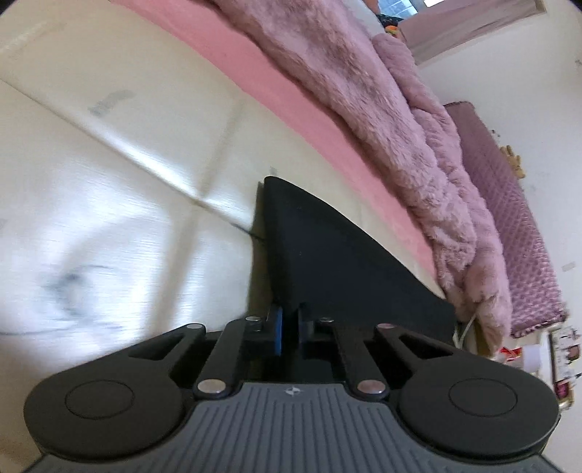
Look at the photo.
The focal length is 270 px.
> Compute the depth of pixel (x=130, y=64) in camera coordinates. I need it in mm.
roughly 145 millimetres
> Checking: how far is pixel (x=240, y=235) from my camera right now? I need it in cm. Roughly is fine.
roughly 18 centimetres
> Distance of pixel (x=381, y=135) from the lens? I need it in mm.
roughly 359 millimetres
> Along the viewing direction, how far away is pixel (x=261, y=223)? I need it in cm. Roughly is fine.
roughly 20 centimetres
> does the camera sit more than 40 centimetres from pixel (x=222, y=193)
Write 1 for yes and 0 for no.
0
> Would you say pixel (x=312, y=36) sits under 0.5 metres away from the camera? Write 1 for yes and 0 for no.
1
